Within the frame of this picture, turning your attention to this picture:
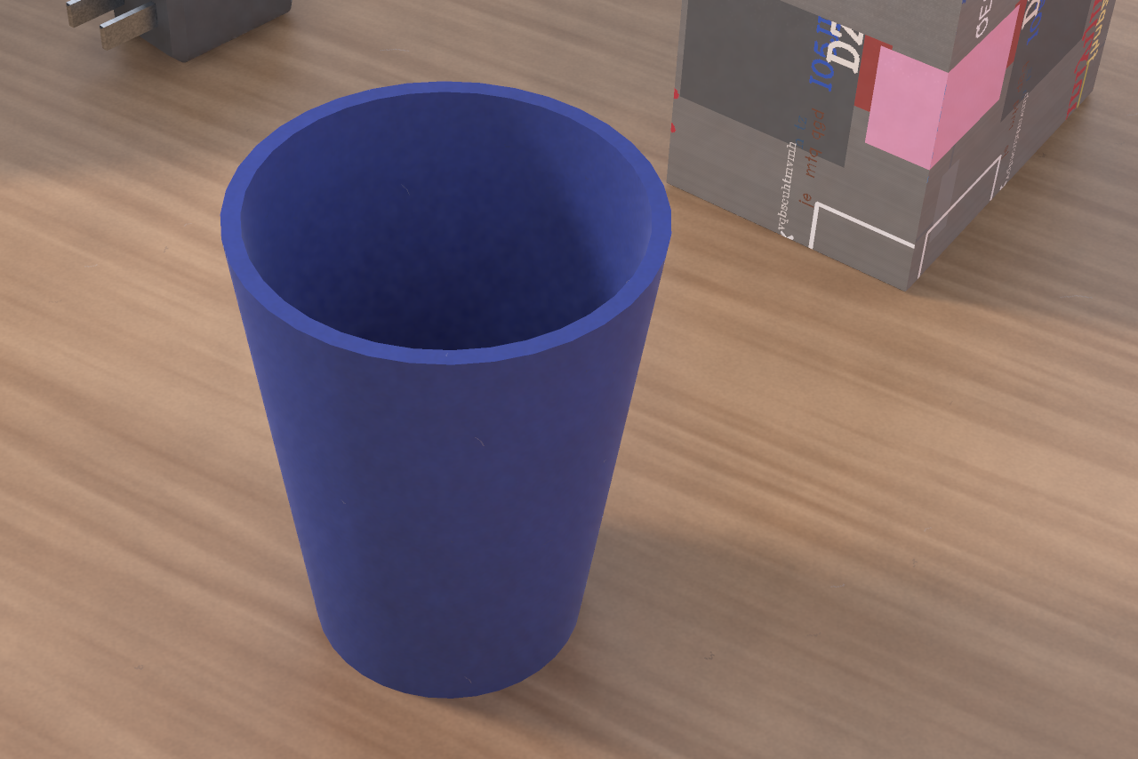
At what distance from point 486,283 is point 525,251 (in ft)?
0.04

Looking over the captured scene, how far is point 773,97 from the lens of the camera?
430 millimetres

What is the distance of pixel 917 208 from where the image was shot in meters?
0.42

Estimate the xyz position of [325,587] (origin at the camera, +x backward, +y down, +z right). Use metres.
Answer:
(-0.347, 0.035, -0.041)

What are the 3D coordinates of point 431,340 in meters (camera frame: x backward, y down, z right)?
(-0.364, -0.007, -0.024)

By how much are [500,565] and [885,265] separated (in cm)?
14.4

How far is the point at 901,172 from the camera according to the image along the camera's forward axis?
0.42m

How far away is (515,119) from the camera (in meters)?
0.34

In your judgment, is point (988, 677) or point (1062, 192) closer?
point (988, 677)

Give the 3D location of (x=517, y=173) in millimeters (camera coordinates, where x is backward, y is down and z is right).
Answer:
(-343, -34, -8)

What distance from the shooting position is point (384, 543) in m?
0.32

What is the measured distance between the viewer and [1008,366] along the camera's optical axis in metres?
0.42

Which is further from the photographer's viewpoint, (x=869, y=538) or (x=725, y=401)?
(x=725, y=401)

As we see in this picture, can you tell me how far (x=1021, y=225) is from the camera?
1.499 feet

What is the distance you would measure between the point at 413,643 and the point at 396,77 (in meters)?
0.19

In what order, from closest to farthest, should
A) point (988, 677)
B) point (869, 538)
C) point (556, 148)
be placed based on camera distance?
point (556, 148)
point (988, 677)
point (869, 538)

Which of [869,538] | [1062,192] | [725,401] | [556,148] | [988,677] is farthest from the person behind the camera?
[1062,192]

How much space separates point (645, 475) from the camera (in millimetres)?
397

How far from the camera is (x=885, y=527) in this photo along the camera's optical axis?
0.39 metres

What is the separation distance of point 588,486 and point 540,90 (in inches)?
7.14

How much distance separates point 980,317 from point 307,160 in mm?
166

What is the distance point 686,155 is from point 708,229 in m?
0.02

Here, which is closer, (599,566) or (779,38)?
(599,566)
